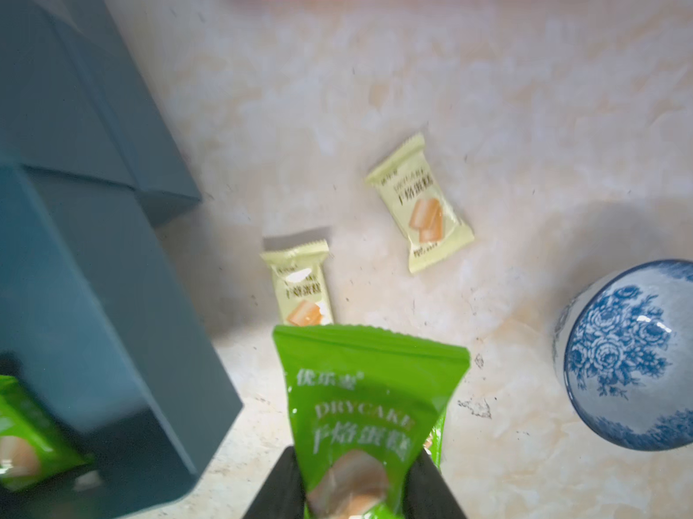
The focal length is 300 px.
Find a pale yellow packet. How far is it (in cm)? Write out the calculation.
Pixel: (436, 231)
Opposite edges: (391, 154), (444, 258)
Size in pixels = sqrt((444 - 391)**2 + (258 - 154)**2) = 117 px
True size ~ 8.5 cm
Depth = focal length * true size / size in pixels = 300 * 8.5 / 117 = 21.8 cm
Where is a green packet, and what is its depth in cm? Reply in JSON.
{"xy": [16, 425], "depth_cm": 19.1}
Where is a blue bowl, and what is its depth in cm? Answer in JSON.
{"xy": [658, 331], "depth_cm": 21.4}
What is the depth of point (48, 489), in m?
0.193
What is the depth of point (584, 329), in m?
0.227
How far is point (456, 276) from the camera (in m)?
0.245
